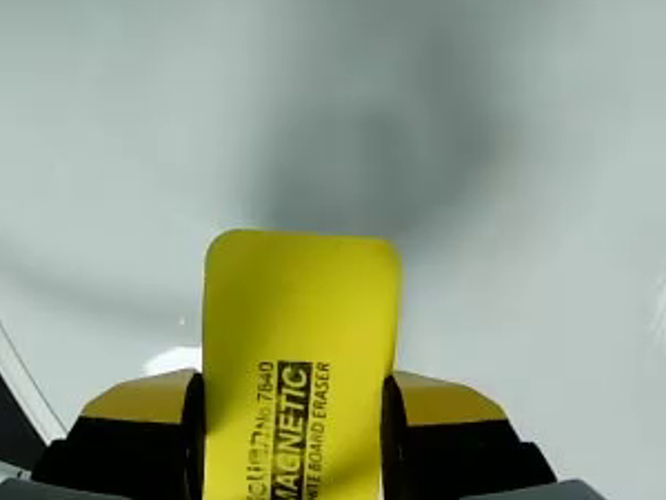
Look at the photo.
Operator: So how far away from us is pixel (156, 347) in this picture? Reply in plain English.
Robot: Looking through the camera, pixel (156, 347) is about 187 millimetres away.
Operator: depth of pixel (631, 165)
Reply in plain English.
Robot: The range from the camera to pixel (631, 165) is 189 millimetres.
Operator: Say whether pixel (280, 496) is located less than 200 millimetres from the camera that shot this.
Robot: yep
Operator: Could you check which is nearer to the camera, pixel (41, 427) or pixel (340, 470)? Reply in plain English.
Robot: The nearer to the camera, of pixel (41, 427) and pixel (340, 470), is pixel (340, 470).
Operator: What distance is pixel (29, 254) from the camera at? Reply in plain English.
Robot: The distance from the camera to pixel (29, 254) is 178 millimetres.
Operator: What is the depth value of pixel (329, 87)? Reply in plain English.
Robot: The distance from the camera to pixel (329, 87) comes out to 176 millimetres.
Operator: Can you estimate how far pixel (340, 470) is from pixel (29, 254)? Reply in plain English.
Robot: Going straight from pixel (29, 254) to pixel (340, 470) covers 163 millimetres.
